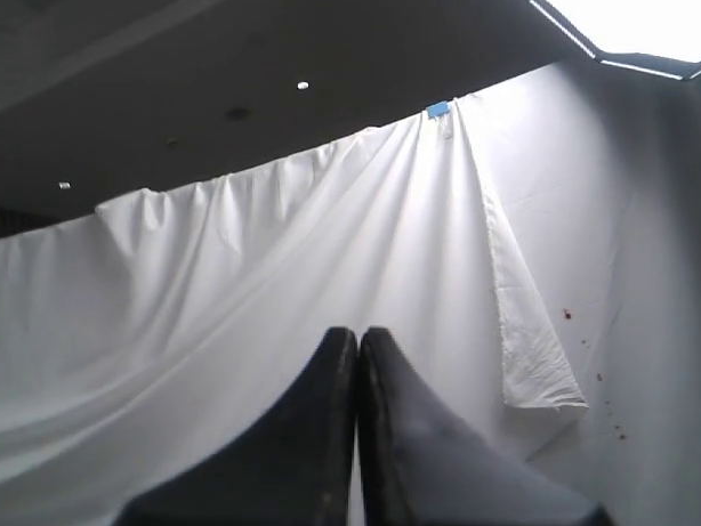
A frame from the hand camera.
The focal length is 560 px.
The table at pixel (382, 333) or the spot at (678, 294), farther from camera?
This photo doesn't show any table.
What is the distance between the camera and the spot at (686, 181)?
Somewhere near 1.14 m.
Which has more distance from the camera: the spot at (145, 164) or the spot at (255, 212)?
The spot at (145, 164) lies farther out.
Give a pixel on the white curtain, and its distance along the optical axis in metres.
(215, 274), 1.35 m
